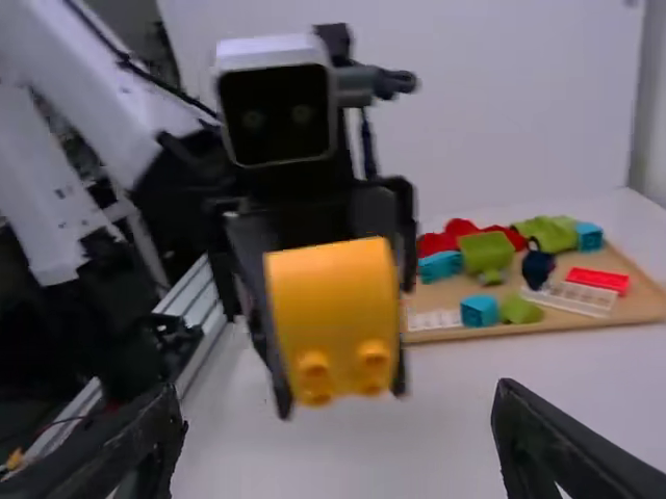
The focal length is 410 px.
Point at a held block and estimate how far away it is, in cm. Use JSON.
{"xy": [336, 316], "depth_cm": 10.2}
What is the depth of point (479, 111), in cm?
72.7
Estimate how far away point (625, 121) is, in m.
0.71
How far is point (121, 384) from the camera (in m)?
0.40
